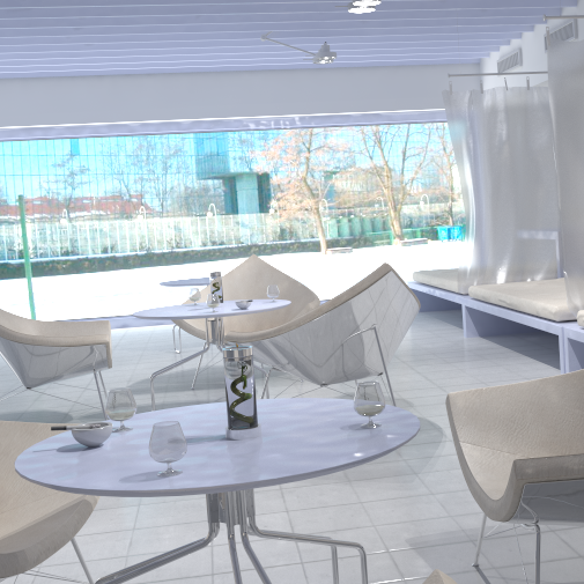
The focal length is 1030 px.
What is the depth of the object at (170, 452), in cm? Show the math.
Opposite edges: (167, 421), (167, 476)
Physical span ≈ 10.0 cm
Apparent span = 476 − 421 = 55 px
Depth = focal length × physical span / apparent span = 1030 × 10.0 / 55 = 187.3 cm
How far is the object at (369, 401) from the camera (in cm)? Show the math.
Opposite edges: (370, 380), (370, 428)
Physical span ≈ 10.1 cm
Apparent span = 428 − 380 = 48 px
Depth = focal length × physical span / apparent span = 1030 × 10.1 / 48 = 216.7 cm
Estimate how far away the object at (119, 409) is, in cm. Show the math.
Opposite edges: (122, 387), (121, 430)
Physical span ≈ 9.6 cm
Apparent span = √((122 − 121)² + (430 − 387)²) = 43 px
Depth = focal length × physical span / apparent span = 1030 × 9.6 / 43 = 230.0 cm
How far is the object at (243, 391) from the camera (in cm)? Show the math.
Opposite edges: (239, 345), (243, 438)
Physical span ≈ 19.5 cm
Apparent span = √((243 − 239)² + (438 − 345)²) = 93 px
Depth = focal length × physical span / apparent span = 1030 × 19.5 / 93 = 216.0 cm
